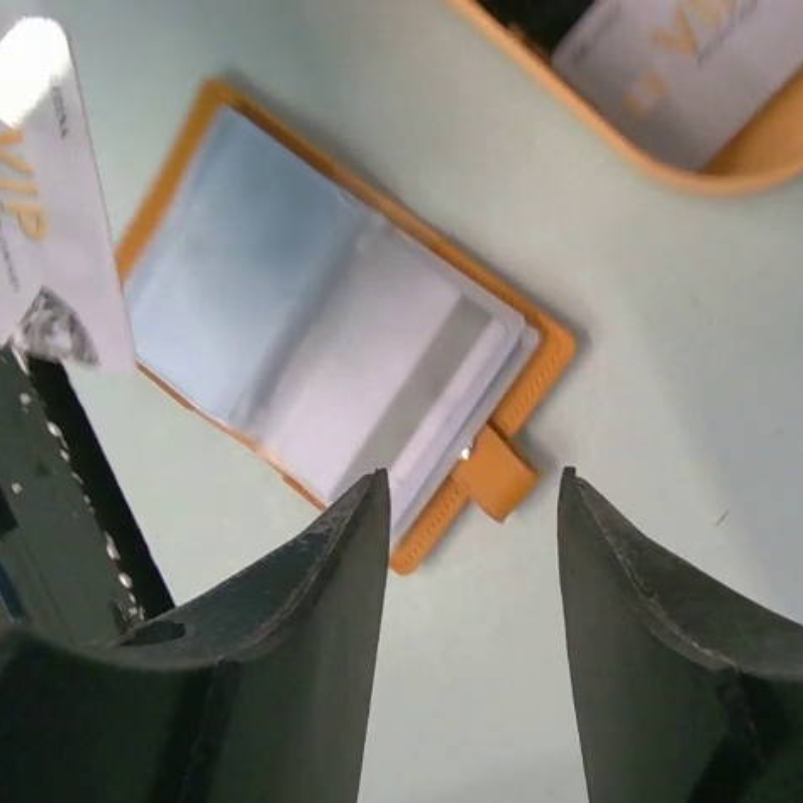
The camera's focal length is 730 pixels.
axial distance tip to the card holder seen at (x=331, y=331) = 93 mm.
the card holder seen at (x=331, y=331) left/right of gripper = Left.
